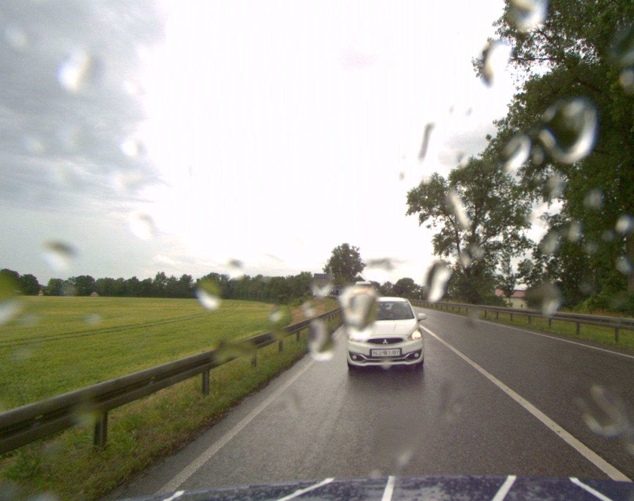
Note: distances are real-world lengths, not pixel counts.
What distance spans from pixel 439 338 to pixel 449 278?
45.3 metres

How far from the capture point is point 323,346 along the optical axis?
38.0 feet

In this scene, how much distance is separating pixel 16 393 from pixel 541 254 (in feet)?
180

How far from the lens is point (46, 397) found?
1168 cm

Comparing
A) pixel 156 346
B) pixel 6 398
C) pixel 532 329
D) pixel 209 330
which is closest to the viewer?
pixel 6 398

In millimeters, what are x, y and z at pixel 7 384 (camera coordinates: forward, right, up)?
(13833, -9949, -4599)

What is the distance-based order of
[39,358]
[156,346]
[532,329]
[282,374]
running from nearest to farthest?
1. [282,374]
2. [532,329]
3. [39,358]
4. [156,346]

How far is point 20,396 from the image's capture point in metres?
11.9

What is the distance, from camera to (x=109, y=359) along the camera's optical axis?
62.4 ft

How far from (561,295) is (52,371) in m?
53.5

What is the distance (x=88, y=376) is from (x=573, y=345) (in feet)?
54.9

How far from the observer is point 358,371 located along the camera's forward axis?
259 inches

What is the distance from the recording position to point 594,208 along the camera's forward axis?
72.2ft

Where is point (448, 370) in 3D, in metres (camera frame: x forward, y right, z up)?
(6.88, 2.83, -2.54)

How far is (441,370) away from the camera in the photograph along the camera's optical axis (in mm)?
6911

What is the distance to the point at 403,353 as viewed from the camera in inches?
252

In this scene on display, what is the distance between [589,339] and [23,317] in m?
57.7

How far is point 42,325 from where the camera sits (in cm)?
3837

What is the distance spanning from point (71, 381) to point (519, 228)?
153ft

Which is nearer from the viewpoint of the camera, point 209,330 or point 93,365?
point 93,365

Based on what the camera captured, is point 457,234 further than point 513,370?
Yes

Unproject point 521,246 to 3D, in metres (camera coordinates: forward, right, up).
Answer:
(49.38, 31.45, 1.03)

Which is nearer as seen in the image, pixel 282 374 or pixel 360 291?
pixel 282 374
